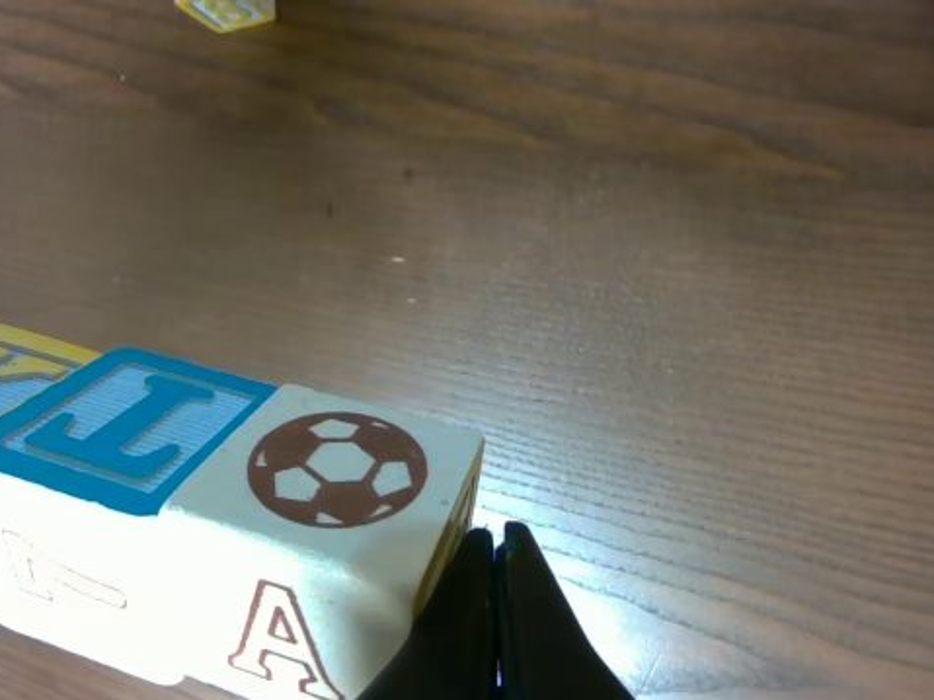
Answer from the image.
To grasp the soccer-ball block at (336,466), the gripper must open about two centimetres.
